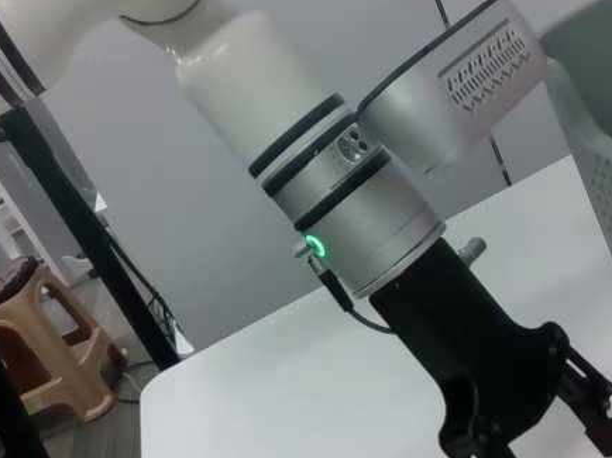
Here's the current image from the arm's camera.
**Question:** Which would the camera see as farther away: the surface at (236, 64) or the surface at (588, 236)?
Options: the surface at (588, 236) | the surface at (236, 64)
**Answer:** the surface at (588, 236)

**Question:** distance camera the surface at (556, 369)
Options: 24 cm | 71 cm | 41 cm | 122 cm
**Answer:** 41 cm

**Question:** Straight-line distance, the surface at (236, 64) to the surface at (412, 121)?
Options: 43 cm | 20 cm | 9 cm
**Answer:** 9 cm

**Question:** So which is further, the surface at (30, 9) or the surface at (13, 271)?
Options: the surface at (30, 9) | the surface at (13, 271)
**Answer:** the surface at (13, 271)

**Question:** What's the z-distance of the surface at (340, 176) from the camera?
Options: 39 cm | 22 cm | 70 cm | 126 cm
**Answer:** 39 cm

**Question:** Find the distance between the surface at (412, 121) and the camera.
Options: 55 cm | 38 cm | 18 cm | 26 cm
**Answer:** 38 cm

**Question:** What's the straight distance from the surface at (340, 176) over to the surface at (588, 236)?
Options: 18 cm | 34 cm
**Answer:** 34 cm

